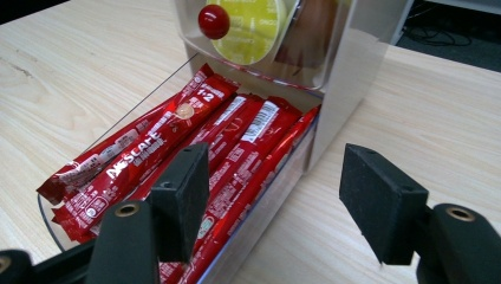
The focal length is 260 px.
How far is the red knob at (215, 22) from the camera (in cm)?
13.9
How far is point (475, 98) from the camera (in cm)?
29.6
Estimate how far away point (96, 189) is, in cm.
15.2
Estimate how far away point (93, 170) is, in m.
0.17
